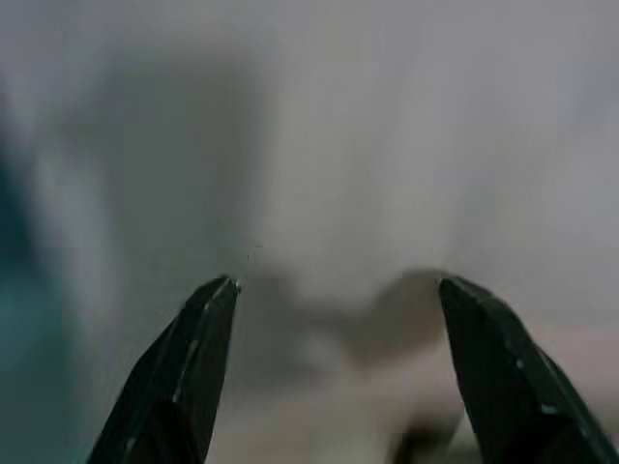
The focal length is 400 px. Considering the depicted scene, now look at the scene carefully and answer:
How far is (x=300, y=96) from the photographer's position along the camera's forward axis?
10.3 centimetres

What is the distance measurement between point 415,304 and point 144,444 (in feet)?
0.257

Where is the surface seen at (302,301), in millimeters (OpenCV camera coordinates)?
(-3, 21, 117)

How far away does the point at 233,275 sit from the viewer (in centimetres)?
11.6

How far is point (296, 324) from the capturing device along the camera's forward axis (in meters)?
0.119

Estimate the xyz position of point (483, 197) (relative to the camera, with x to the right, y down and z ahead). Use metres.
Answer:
(0.046, -0.009, 0.106)

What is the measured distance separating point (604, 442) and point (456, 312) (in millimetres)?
40

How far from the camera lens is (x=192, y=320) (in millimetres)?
82

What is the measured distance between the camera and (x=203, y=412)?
0.079 meters

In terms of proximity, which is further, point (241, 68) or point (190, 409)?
point (241, 68)

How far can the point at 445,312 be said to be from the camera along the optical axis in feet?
0.346

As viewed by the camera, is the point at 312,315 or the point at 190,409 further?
the point at 312,315

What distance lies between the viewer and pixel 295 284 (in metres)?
0.116

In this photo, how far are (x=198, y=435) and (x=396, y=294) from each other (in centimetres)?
6.4

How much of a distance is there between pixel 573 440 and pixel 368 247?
62 mm

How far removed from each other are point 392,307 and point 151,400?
7.1cm

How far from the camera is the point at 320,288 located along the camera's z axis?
4.56 inches

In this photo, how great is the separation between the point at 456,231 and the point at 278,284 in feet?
0.174

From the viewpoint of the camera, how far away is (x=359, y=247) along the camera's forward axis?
0.112 metres

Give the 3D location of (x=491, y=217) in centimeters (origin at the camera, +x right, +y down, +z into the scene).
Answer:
(4.9, -0.3, 10.7)
